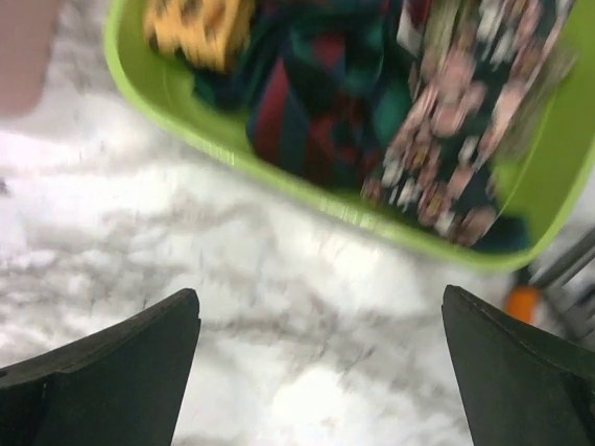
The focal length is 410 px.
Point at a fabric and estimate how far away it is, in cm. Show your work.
Location: (198, 25)
Opposite edges: (145, 13), (248, 34)
Size in the image = √((248 - 145)² + (34 - 13)²) = 105 px
Real size ≈ 7.4 cm
Distance = focal length · real size / size in the image = 410 · 7.4 / 105 = 28.9 cm
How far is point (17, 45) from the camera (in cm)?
32.3
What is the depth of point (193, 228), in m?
0.348
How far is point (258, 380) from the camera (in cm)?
35.5
